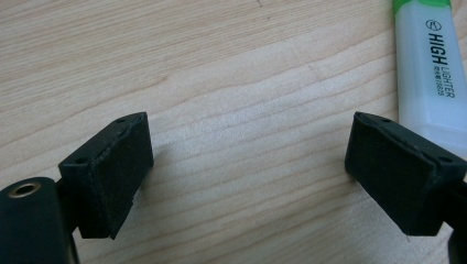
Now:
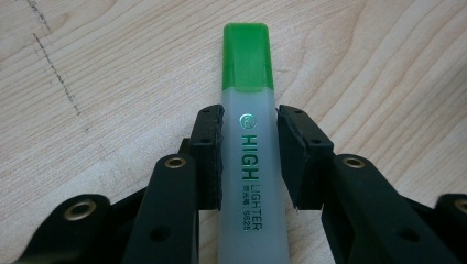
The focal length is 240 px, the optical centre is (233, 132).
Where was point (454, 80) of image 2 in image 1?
out of view
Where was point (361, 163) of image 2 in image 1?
on the gripper
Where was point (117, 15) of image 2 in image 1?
out of view
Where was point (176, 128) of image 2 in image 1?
[346, 31]
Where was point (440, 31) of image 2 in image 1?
out of view
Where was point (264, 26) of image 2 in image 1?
out of view
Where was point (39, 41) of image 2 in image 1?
out of view
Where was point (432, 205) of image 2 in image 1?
out of view
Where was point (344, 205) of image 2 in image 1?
on the gripper
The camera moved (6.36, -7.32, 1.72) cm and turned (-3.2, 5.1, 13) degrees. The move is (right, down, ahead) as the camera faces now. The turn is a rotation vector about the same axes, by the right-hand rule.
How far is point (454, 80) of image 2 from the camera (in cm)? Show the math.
Same point in image 1: out of view, so can't triangulate
Depth ≈ 12.5 cm
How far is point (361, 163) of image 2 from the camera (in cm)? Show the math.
Same point in image 1: it moves with the camera, so can't triangulate
Depth ≈ 7.3 cm
